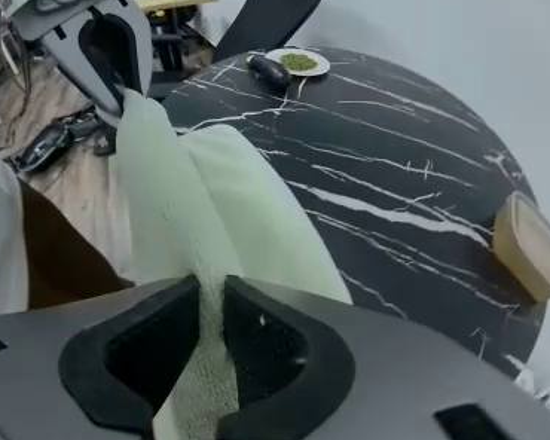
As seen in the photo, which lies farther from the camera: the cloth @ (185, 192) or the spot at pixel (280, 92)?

The spot at pixel (280, 92).

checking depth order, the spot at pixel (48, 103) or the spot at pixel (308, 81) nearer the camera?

The spot at pixel (308, 81).

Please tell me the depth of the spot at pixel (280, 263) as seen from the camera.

22.2 cm.

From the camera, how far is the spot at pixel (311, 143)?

33.4 cm.

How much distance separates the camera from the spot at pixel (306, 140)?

33.6 cm.

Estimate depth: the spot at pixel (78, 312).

5.4 cm.

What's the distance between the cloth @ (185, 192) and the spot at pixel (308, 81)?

44.0 cm.

